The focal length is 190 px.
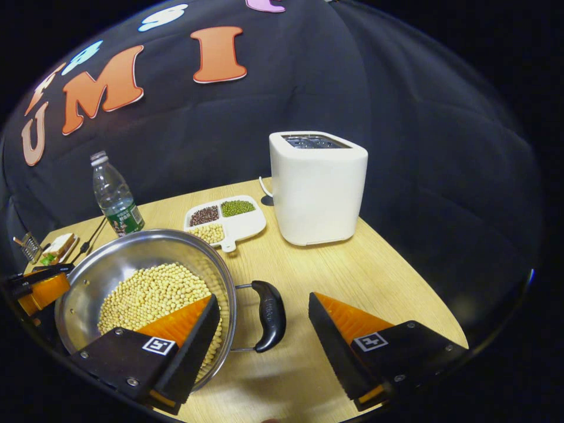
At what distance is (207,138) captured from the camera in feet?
1.685

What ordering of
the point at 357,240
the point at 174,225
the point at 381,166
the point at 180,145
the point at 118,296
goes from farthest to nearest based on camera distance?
the point at 381,166 > the point at 180,145 > the point at 174,225 > the point at 357,240 > the point at 118,296

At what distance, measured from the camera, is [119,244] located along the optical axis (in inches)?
8.19

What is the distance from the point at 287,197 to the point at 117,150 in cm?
56.3

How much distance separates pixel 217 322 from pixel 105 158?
29.8 cm

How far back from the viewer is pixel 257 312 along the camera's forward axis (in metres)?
0.194

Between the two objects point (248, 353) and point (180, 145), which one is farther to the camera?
point (180, 145)

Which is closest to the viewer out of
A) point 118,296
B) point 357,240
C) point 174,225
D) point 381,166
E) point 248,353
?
point 248,353

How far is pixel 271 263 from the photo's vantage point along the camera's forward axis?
26.9cm

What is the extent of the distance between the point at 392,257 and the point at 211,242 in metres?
0.298

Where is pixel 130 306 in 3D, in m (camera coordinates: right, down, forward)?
(-0.204, 0.151, 0.164)

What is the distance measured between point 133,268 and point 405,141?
86.2 cm

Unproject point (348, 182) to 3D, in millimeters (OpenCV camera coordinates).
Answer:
(89, -44, 238)

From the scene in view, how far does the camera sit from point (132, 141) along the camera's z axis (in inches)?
16.10

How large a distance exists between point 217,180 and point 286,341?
55.9 cm

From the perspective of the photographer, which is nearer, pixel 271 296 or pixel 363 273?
pixel 271 296

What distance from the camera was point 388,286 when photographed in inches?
8.30

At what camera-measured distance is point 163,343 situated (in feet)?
0.181

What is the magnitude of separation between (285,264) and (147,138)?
56.9 cm

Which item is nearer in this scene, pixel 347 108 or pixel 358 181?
pixel 358 181

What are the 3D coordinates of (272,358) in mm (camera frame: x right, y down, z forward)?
(-3, 172, 138)

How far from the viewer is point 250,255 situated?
0.286 m

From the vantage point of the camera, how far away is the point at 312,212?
257 millimetres
